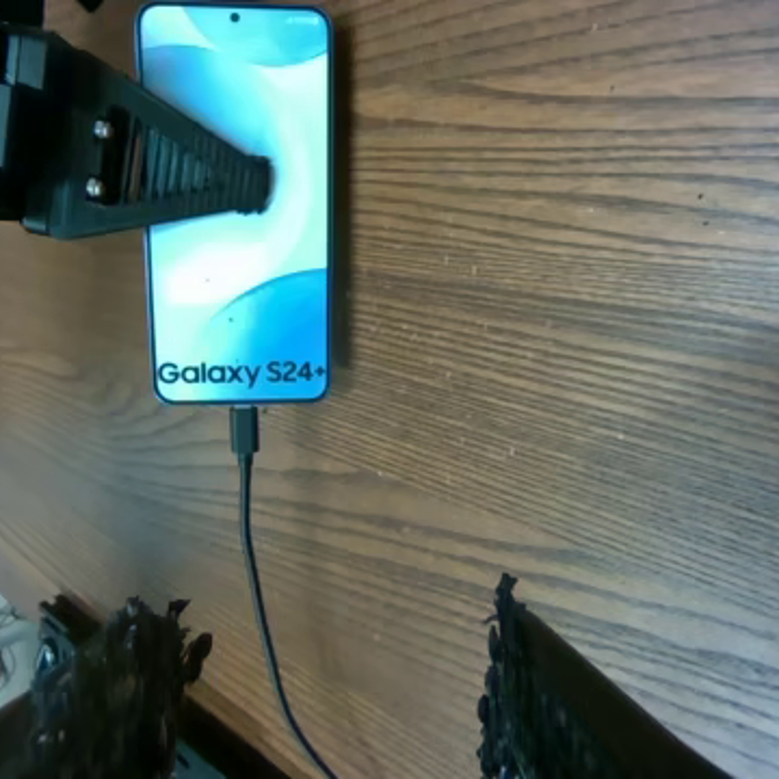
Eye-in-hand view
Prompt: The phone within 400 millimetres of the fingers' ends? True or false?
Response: True

